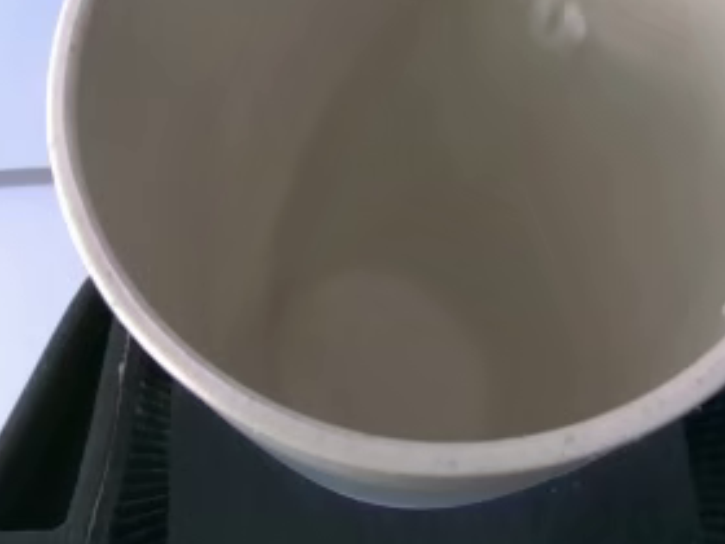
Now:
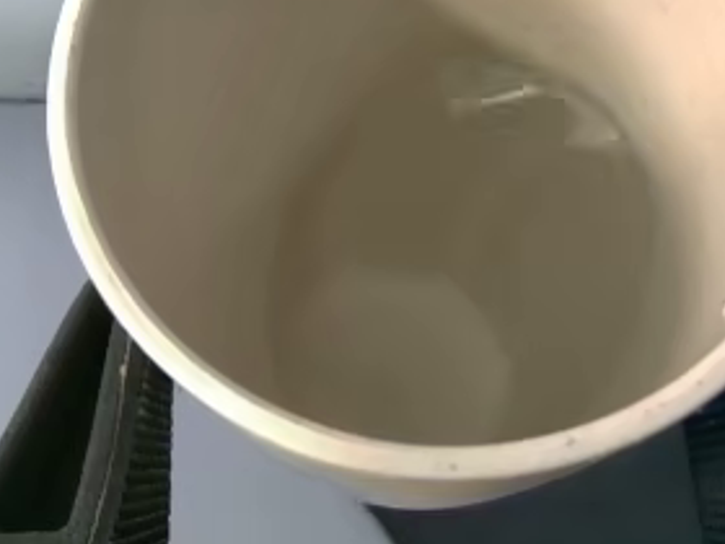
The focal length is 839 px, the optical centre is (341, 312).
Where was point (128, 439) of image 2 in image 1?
on the gripper
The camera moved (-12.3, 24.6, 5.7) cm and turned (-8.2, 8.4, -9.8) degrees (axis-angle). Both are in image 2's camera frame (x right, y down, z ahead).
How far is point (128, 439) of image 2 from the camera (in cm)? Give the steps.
Match in image 1: it moves with the camera, so can't triangulate
Depth by eye ~ 9.0 cm
